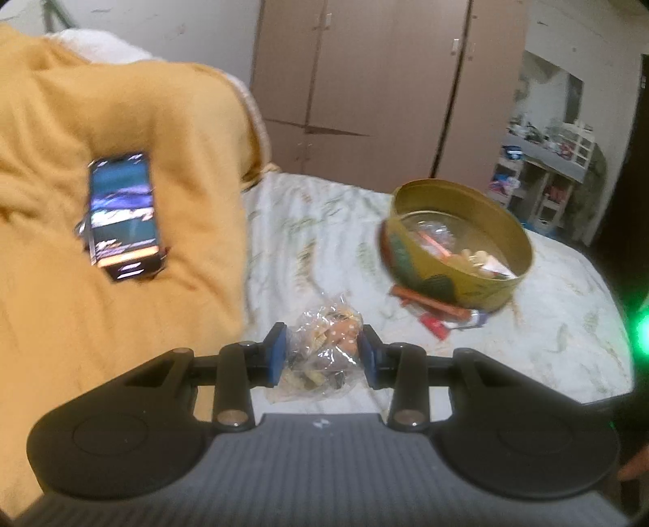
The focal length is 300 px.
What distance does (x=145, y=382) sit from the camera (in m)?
0.07

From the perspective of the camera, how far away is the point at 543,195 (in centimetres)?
184.5

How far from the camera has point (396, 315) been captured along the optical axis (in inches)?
15.91

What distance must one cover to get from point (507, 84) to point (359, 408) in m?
1.87

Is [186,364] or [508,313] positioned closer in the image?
[186,364]

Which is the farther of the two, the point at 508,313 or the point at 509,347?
the point at 508,313

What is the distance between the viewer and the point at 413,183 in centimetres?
54.3

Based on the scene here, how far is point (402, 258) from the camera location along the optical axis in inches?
17.54

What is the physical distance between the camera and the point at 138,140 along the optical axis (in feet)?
0.97

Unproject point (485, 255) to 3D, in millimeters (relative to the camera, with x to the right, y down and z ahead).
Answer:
(256, -2, 423)

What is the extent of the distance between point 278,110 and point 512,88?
1.46 metres

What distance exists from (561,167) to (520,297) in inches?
78.89

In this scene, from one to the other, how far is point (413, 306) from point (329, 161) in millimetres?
1574

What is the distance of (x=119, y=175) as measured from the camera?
11.12 inches

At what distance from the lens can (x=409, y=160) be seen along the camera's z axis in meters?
1.71

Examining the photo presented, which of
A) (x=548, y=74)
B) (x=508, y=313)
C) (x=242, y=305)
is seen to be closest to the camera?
(x=242, y=305)

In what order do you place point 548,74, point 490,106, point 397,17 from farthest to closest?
point 548,74 → point 490,106 → point 397,17

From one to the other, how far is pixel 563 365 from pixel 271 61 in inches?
77.64

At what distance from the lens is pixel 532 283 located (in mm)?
480

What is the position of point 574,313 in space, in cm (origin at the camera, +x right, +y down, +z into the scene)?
(47.8, 10.7, 41.1)

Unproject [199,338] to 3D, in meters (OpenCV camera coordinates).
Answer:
(-0.100, 0.067, 0.226)

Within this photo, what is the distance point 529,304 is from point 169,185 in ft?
1.91

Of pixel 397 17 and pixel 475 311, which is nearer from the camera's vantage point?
pixel 475 311
